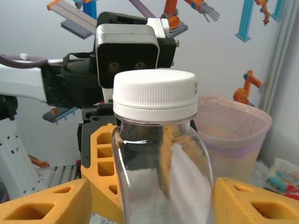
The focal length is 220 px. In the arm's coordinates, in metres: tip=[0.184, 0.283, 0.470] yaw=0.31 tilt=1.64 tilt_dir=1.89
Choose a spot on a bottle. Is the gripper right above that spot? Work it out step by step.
Bottle: at (159, 171)
Where the gripper would land: (152, 189)
Offset right in the picture ~ 0.002 m
Offset up in the picture ~ -0.005 m, after correcting for the viewing angle (in raw pixels, the point is above the landing spot)
Picture right, in the arm's axes = (cos(yaw), sin(yaw)) = (cos(0.31), sin(0.31)) = (0.952, 0.305)
Picture up, in the arm's axes = (-sin(yaw), cos(yaw)) = (-0.305, 0.952)
Move = offset right * picture right + offset up * picture up = 0.002 * (0.952, 0.305) + (-0.005) * (-0.305, 0.952) = (0.003, -0.004) m
New position = tip + move = (0.184, 0.283) + (0.003, -0.004) = (0.187, 0.279) m
Length of the move = sqrt(0.003**2 + (-0.004)**2) = 0.005 m
Lined up (within 0.02 m)? 0.005 < 0.02, so yes
